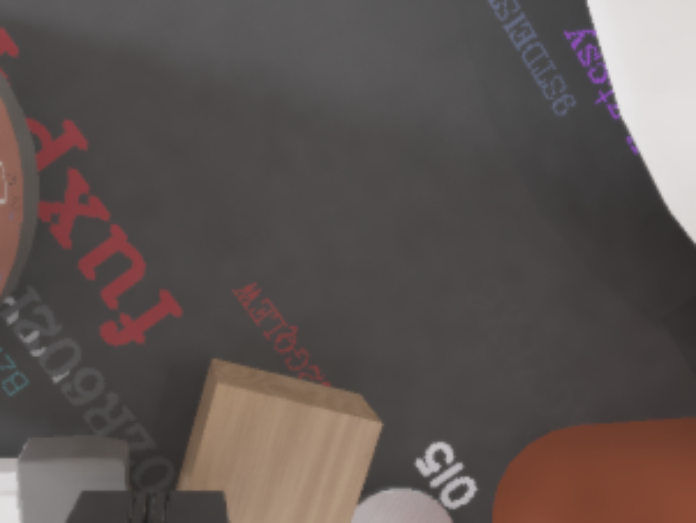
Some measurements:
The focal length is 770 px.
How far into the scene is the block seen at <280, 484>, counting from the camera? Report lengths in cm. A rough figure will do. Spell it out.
thirteen centimetres

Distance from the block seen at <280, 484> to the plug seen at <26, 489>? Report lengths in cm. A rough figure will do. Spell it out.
four centimetres

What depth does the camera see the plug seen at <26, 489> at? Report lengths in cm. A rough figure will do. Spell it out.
twelve centimetres

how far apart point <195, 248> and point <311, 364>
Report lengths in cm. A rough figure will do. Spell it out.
three centimetres

